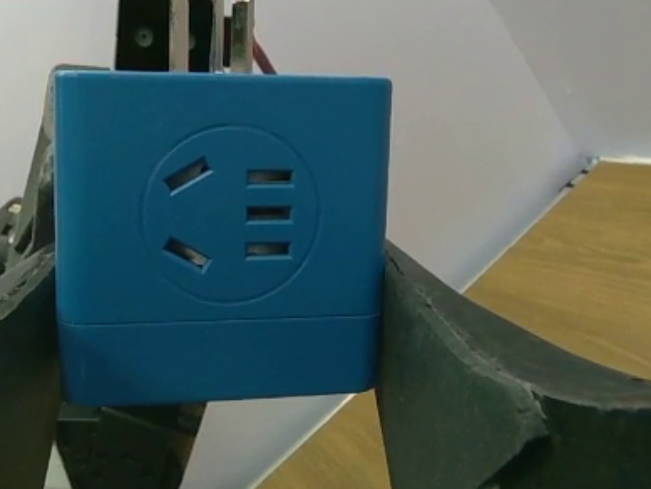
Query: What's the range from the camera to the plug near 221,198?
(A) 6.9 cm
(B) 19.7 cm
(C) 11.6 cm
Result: C
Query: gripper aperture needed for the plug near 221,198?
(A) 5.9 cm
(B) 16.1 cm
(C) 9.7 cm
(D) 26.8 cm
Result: A
